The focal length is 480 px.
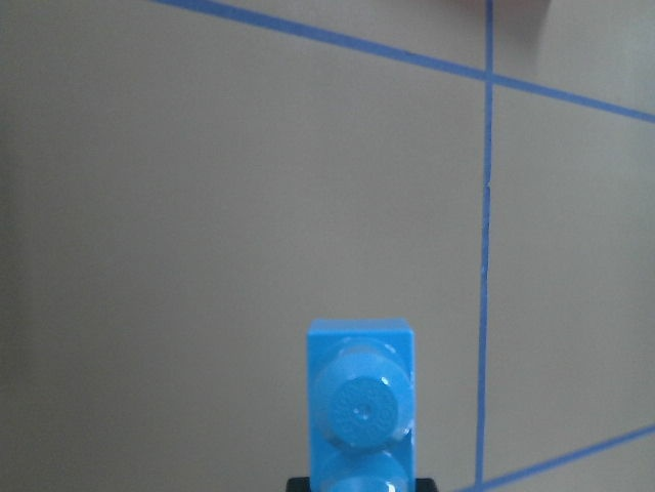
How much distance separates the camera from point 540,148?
0.500 metres

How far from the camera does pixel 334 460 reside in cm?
14.0

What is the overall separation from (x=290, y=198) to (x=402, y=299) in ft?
0.448

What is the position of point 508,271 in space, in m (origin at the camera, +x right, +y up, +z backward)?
(0.181, -0.022, -0.479)

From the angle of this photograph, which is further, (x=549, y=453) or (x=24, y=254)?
(x=549, y=453)

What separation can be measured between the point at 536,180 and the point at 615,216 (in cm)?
14.9

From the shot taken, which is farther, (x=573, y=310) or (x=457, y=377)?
(x=573, y=310)

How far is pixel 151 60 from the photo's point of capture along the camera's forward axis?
31.1 cm

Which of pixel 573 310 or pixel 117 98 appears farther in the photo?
pixel 573 310

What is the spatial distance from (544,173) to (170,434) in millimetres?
433

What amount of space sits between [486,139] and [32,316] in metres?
0.402

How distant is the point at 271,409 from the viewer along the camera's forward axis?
359 millimetres

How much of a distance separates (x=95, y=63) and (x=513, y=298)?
417mm

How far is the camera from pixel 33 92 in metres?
0.279

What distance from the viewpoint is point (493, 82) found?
0.463 meters

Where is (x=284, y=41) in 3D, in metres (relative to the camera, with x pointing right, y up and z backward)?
(-0.033, 0.155, -0.355)

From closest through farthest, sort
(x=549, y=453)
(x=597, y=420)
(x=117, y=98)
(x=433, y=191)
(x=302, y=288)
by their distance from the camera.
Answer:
(x=117, y=98) → (x=302, y=288) → (x=433, y=191) → (x=549, y=453) → (x=597, y=420)

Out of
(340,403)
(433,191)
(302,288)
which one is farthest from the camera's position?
(433,191)

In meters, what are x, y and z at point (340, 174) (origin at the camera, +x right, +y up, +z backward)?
(0.010, 0.059, -0.382)

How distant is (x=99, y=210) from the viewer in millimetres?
299

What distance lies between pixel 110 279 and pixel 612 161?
55.6cm

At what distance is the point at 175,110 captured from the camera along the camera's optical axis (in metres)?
0.319

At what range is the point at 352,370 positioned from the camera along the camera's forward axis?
136 mm
